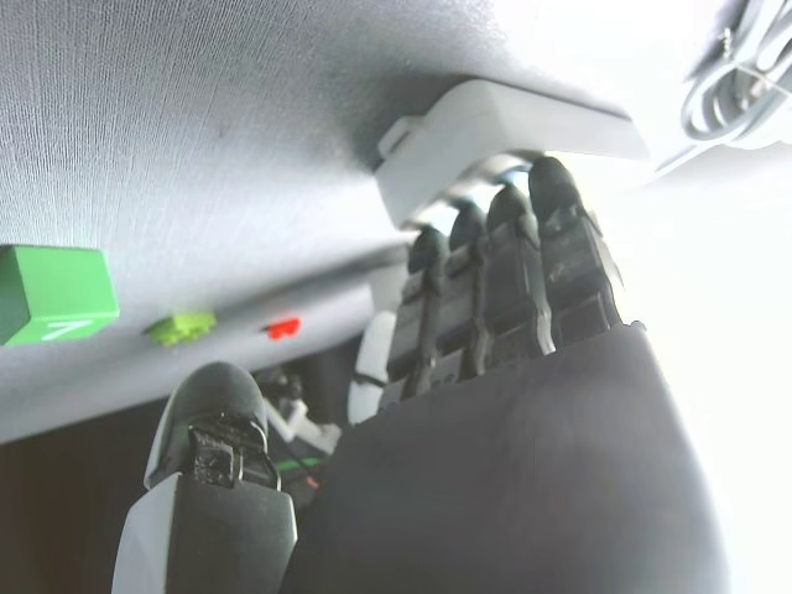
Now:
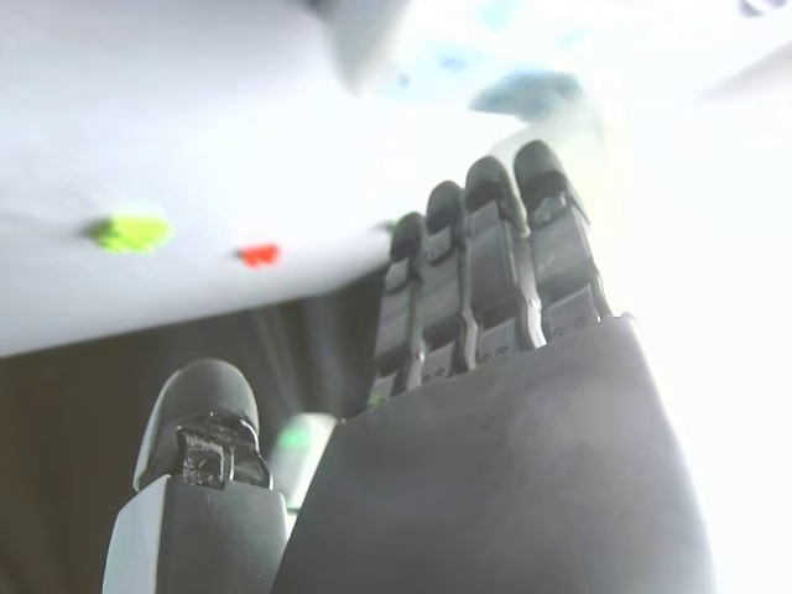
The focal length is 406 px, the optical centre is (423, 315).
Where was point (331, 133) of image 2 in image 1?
[361, 236]
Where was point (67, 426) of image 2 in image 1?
[85, 503]
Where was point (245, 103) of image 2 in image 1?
[300, 227]
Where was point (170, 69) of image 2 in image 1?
[249, 215]
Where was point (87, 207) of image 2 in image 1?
[150, 313]
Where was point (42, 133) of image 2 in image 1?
[137, 266]
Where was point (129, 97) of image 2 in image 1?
[213, 235]
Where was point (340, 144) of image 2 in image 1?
[367, 242]
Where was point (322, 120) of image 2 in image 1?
[356, 229]
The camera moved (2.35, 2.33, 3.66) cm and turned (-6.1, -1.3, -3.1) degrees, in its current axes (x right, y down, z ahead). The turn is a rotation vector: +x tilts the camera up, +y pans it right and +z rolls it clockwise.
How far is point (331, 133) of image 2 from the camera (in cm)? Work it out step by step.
Same point in image 1: (361, 236)
Lens distortion: small
Corrected for the turn = (361, 236) rotated by (6.1, 1.3, 3.1) degrees = (374, 187)
Shift in y = 187 - 133 = 54 px
Pixels from centre = 187 - 315 = -128 px
Depth = (focal length * move down - pixels from centre * move ahead) / shift = (406 * 2.33 - (-128) * 3.66) / 54 = (945.98 - (-468.48)) / 54 = 1414.46 / 54 = 26.2 cm
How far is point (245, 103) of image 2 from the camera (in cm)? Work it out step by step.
Same point in image 1: (300, 227)
Lens distortion: small
Corrected for the turn = (300, 227) rotated by (6.1, 1.3, 3.1) degrees = (313, 175)
Shift in y = 175 - 103 = 72 px
Pixels from centre = 175 - 315 = -140 px
Depth = (focal length * move down - pixels from centre * move ahead) / shift = (406 * 2.33 - (-140) * 3.66) / 72 = (945.98 - (-512.4)) / 72 = 1458.38 / 72 = 20.3 cm
